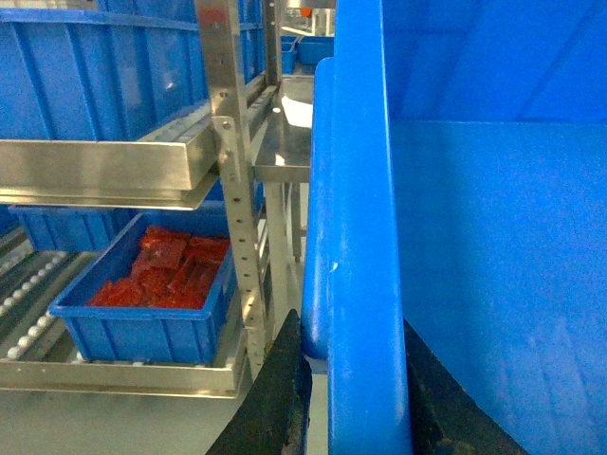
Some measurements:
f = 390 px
The blue box seen at 96,80 is how far from the camera? Measure in cm. Format: JSON

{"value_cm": 47.9}

The spot at pixel 529,90 is how far from the camera? Measure in cm. Format: JSON

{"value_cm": 26.9}

The spot at pixel 7,80 is how far from the camera? Measure in cm. Format: JSON

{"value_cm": 47.3}

The spot at pixel 487,390 is how far from the camera? Measure in cm. Format: JSON

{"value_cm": 21.6}

The spot at pixel 484,401 is how far from the camera? Measure in cm. Format: JSON

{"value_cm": 21.0}

The spot at pixel 161,62 is how far from the camera? Measure in cm. Format: JSON

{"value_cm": 61.8}

Tell me whether the spot at pixel 332,297 is closer to the camera than the spot at pixel 123,301. Format: JSON

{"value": true}

